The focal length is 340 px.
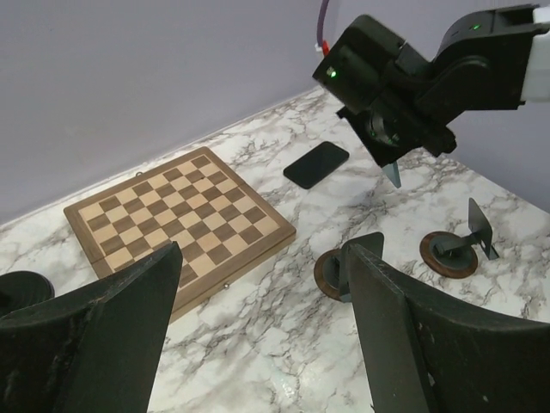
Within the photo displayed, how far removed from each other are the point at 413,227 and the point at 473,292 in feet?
0.470

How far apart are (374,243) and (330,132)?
406 mm

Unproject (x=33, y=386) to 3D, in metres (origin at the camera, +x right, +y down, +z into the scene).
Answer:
(-0.046, 0.033, 0.063)

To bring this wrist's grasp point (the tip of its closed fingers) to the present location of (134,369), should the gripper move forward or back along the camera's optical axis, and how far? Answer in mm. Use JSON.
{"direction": "back", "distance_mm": 46}

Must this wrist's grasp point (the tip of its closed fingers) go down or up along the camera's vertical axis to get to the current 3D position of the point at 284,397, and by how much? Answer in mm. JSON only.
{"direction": "down", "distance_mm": 214}

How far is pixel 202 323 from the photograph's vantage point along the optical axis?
1.566 feet

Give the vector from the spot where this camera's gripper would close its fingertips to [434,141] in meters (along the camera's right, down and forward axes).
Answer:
(0.153, -0.083, 0.163)

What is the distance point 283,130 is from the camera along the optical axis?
793mm

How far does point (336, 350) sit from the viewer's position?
0.458m

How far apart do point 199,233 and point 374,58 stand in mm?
373

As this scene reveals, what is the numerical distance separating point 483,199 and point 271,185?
0.421 metres

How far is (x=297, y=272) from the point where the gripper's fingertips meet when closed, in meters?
0.399

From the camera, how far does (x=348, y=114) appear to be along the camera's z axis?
1.343 ft

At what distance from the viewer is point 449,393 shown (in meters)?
0.066

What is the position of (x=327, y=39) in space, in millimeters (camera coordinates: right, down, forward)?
(130, -441, 861)

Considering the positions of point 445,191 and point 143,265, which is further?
point 445,191

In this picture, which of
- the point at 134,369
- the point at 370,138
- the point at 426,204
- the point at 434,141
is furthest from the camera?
the point at 426,204

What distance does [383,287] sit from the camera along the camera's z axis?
100 millimetres

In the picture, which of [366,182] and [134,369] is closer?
[134,369]

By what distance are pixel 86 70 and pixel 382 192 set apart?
564 mm

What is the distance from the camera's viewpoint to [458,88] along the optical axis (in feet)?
0.847

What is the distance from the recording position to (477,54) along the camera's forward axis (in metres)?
0.247

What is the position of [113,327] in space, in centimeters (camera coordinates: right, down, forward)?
(-4.4, 3.2, 9.1)

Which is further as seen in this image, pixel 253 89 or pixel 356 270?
pixel 253 89

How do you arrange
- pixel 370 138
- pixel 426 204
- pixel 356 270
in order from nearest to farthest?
pixel 356 270, pixel 370 138, pixel 426 204

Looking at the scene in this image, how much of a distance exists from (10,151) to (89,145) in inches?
4.60

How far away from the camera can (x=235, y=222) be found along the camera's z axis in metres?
0.570
